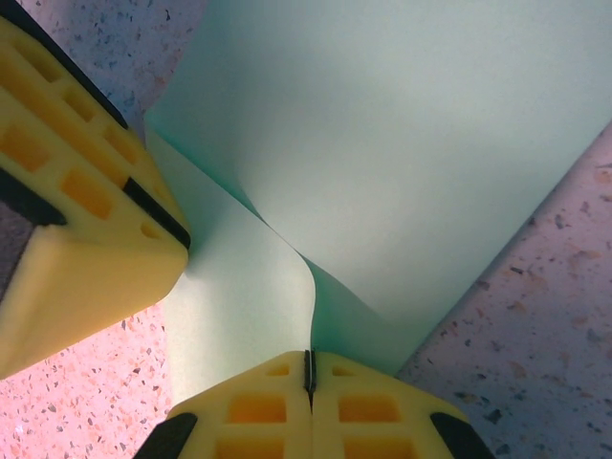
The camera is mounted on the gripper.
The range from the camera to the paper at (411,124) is 8 cm.
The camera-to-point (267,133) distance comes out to 10 cm.
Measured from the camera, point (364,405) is 7 cm away.
